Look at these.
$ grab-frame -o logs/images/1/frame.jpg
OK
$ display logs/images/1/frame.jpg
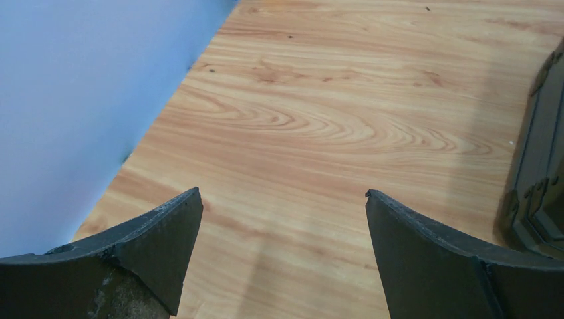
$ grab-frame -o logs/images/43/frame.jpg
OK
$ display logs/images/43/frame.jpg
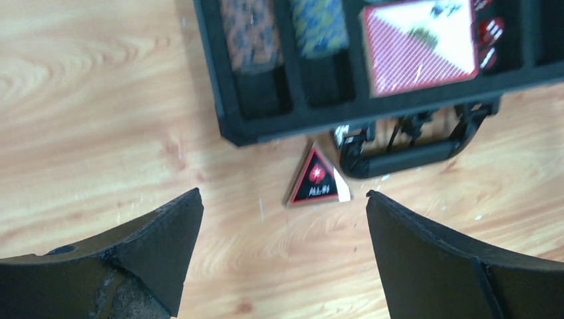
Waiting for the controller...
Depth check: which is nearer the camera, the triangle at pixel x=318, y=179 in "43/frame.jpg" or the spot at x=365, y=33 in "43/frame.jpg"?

The spot at x=365, y=33 in "43/frame.jpg".

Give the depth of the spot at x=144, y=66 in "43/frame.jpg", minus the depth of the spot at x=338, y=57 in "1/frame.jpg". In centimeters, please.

-9.3cm.

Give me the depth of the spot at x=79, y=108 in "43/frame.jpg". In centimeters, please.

24.6cm.

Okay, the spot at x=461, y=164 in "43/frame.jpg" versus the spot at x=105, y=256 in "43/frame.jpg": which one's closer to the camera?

The spot at x=105, y=256 in "43/frame.jpg".

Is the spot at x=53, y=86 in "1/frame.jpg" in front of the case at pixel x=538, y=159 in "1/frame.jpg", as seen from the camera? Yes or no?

No.

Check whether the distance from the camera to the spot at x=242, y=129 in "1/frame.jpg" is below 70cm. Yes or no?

Yes.

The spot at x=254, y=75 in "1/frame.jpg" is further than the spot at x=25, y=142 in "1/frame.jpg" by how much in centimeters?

9.8cm.

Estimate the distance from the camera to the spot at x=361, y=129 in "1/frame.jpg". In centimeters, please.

28.5cm.

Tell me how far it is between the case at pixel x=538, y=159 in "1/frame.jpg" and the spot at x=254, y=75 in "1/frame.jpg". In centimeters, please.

28.0cm.

